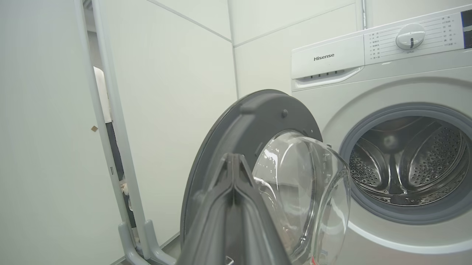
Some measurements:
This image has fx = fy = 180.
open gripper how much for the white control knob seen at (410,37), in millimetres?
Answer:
56 millimetres
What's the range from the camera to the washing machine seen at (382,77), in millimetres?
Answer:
452 millimetres
